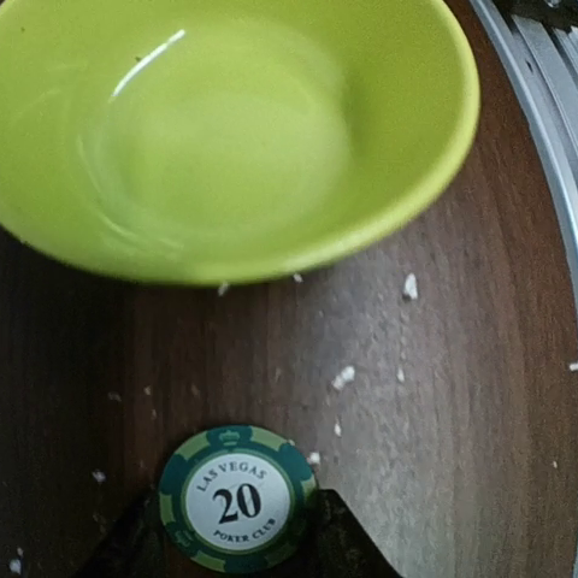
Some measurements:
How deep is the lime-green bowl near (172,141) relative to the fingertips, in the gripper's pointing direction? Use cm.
About 5.4 cm.

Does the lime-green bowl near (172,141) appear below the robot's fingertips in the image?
No.

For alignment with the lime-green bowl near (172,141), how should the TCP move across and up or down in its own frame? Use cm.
Left: 1.9 cm, up: 8.3 cm.

